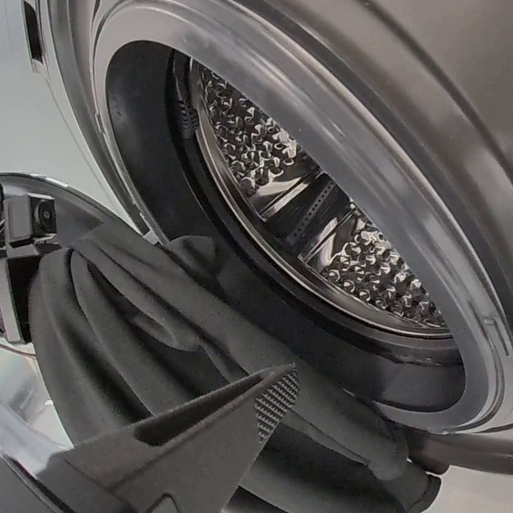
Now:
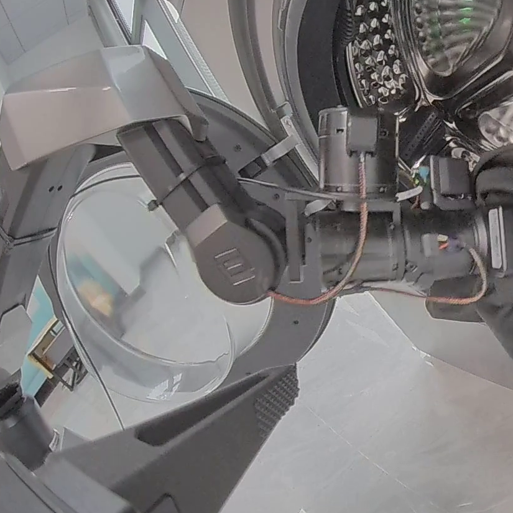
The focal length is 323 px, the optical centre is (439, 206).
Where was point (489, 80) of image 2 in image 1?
hidden
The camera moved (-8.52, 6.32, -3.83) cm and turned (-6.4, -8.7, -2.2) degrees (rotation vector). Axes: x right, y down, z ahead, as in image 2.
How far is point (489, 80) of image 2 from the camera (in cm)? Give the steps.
Same point in image 1: hidden, so can't triangulate
Depth by eye ≈ 49.7 cm
